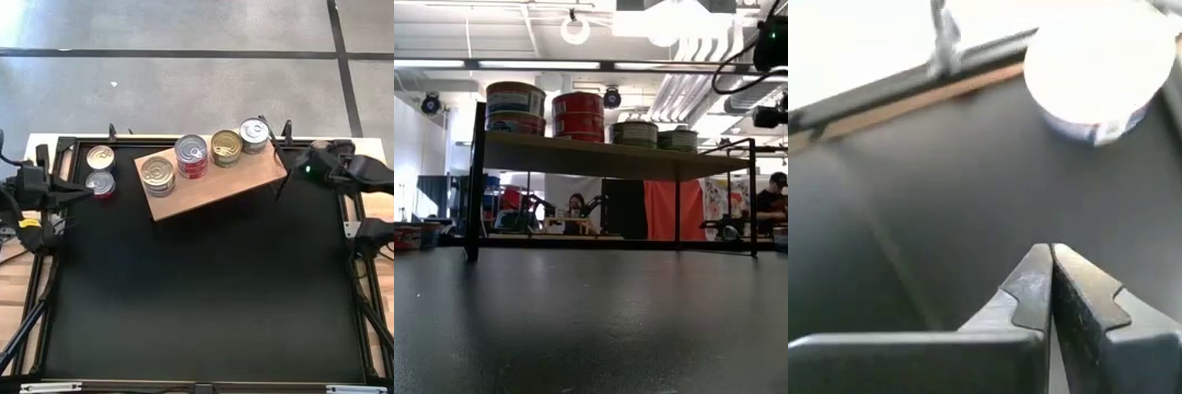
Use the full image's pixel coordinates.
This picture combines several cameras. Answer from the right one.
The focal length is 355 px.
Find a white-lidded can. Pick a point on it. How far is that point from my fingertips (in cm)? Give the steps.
Where the fingertips would meet: pixel (1053, 257), depth ≈ 10.9 cm
White-lidded can: pixel (1098, 66), depth ≈ 22.2 cm
Forward = object depth − fingertip depth = 22.2 − 10.9 = 11.3 cm
Right of the fingertips ≈ 3.9 cm
Down from the fingertips ≈ -10.1 cm
Total distance = √(forward² + right² + down²) = √(11.3² + 3.9² + (-10.1)²) = 15.6 cm
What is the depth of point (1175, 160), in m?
0.24
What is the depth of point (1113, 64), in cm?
22.0
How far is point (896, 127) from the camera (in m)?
0.28
